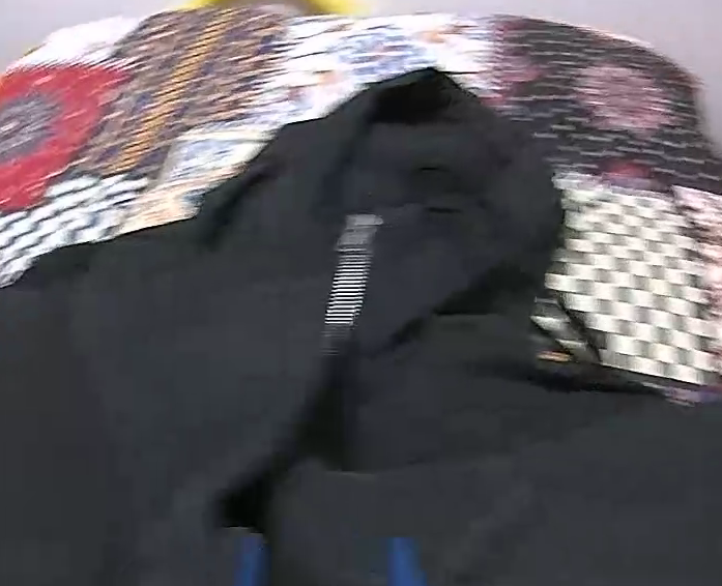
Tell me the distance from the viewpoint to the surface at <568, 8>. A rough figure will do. Looks like 123 cm.
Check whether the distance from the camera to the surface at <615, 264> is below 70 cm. Yes
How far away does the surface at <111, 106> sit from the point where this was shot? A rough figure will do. I'd estimate 58 cm.
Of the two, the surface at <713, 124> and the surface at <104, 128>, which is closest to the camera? The surface at <104, 128> is nearer the lens.
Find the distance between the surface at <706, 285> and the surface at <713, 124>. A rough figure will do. The distance is about 114 cm.
